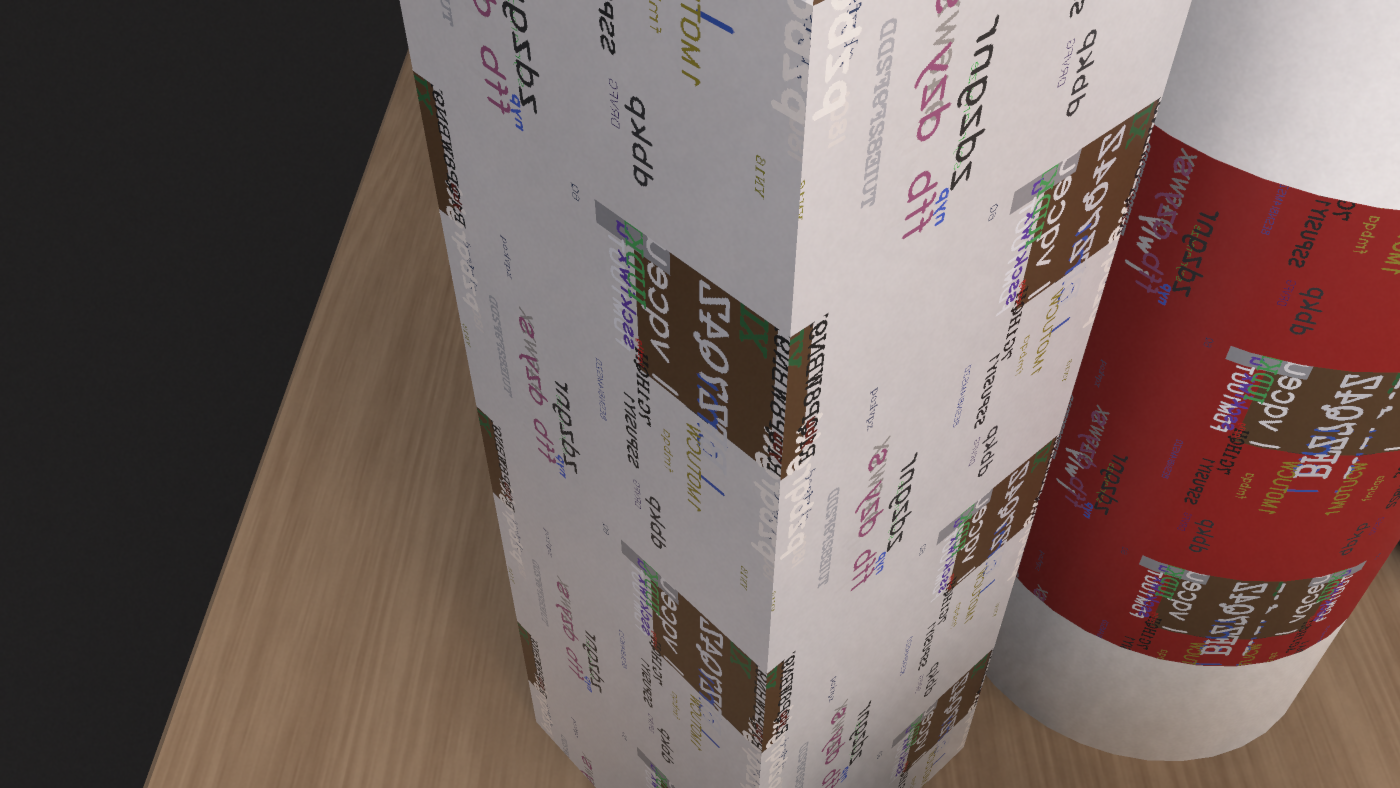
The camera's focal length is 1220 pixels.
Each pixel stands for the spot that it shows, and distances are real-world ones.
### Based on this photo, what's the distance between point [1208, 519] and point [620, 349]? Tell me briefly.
About 12.4 cm apart.

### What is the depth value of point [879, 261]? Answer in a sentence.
I'd estimate 13.2 cm.

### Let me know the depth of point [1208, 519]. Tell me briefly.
22.2 cm, roughly.

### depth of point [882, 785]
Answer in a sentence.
Point [882, 785] sits about 25.0 cm away.

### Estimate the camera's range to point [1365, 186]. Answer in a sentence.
Its depth is about 17.0 cm.

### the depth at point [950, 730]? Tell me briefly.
About 26.5 cm from the camera.

